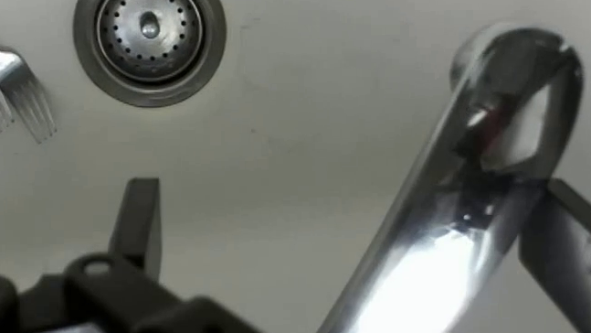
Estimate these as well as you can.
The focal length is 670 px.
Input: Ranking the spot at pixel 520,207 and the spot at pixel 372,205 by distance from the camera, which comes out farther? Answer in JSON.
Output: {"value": "spot at pixel 372,205"}
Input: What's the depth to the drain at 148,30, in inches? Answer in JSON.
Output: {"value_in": 19.2}
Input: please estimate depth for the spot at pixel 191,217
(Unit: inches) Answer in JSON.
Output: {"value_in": 20.0}
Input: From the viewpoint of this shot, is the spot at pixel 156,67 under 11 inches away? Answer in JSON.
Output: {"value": false}
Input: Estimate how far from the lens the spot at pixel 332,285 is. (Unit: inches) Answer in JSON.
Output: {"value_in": 20.1}
